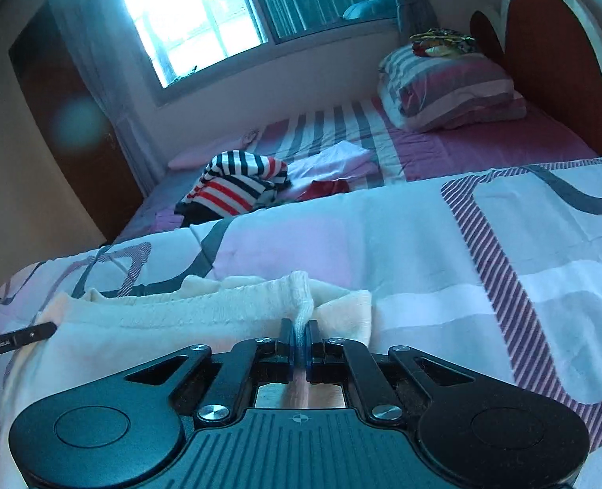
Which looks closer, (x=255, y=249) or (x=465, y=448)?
(x=465, y=448)

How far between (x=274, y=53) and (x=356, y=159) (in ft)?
3.496

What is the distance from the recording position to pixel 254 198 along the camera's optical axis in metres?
0.716

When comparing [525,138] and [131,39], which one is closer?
[525,138]

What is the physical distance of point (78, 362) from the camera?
171 millimetres

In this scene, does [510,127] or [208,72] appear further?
[208,72]

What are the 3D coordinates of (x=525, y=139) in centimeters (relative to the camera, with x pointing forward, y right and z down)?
(70.7, 72.7, -35.1)

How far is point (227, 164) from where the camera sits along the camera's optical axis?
76.0 cm

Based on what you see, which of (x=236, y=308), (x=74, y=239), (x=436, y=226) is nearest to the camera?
(x=236, y=308)

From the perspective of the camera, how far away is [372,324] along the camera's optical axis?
156mm

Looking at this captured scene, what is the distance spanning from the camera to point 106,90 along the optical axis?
4.559 feet

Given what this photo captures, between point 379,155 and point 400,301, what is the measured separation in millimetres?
828

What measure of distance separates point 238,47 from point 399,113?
3.889 ft

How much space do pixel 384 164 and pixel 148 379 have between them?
2.881 feet

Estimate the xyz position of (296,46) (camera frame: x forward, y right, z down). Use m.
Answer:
(1.381, -0.026, -1.111)

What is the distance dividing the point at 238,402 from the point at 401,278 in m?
0.140

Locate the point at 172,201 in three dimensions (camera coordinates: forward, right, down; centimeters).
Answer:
(119.2, -55.5, -19.0)

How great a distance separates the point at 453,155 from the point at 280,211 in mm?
724

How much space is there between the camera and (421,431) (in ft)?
0.154

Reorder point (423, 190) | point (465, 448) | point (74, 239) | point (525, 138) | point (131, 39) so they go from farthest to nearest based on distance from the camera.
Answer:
point (74, 239) → point (131, 39) → point (525, 138) → point (423, 190) → point (465, 448)

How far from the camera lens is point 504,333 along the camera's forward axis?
4.88 inches

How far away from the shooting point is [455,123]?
2.889ft

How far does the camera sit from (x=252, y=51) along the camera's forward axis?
1421 mm
